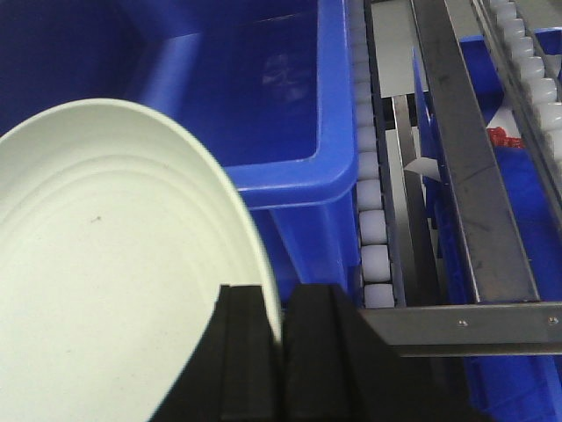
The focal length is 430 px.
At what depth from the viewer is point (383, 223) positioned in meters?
0.390

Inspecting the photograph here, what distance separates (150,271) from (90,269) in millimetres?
31

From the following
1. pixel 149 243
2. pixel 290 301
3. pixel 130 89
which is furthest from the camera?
pixel 130 89

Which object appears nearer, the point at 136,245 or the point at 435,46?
the point at 136,245

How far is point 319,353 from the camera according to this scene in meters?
0.090

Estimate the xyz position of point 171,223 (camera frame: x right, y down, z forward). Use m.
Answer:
(-0.040, 0.010, 0.162)

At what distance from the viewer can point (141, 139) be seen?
0.160 meters

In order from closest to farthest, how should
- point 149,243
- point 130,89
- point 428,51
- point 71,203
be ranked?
1. point 149,243
2. point 71,203
3. point 428,51
4. point 130,89

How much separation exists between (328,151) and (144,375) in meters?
0.124

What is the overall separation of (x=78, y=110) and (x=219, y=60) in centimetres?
46.2

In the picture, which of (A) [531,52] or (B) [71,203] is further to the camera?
(A) [531,52]

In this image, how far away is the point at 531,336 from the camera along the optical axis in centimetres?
30.3

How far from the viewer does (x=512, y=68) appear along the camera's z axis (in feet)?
1.579

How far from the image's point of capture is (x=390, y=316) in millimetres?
317

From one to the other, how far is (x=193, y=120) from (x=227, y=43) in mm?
155

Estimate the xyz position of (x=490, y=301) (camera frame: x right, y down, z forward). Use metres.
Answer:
(0.144, 0.072, 0.299)

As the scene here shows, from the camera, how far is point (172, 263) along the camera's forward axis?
160 millimetres

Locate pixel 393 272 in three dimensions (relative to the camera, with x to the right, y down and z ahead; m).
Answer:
(0.096, 0.065, 0.367)

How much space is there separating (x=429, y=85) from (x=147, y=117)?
36.6cm

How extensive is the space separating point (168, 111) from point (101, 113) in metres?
0.410

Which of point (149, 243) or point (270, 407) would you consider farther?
point (149, 243)

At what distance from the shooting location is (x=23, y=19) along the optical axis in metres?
0.467

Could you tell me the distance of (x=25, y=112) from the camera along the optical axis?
1.492ft
